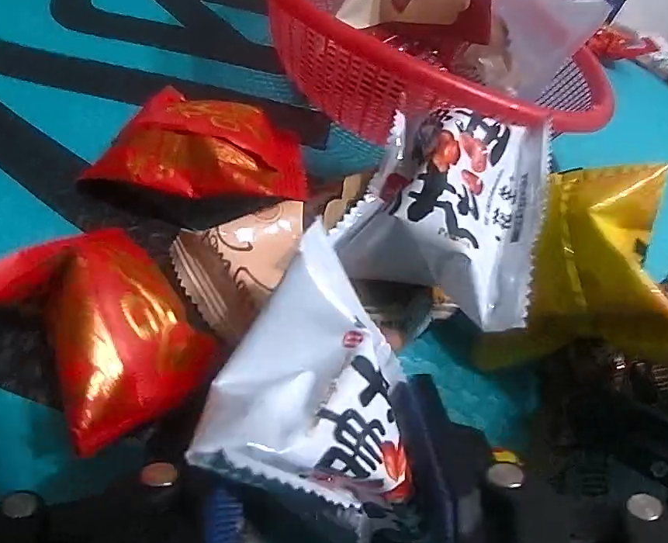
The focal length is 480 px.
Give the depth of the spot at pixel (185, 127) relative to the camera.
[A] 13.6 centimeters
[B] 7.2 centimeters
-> A
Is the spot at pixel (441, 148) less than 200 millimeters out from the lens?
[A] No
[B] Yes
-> B
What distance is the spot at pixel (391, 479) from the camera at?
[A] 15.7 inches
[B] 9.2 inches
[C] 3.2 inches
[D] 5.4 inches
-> C
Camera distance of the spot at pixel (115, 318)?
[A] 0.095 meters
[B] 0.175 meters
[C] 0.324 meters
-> A
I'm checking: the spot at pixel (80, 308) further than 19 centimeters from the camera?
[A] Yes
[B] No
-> B
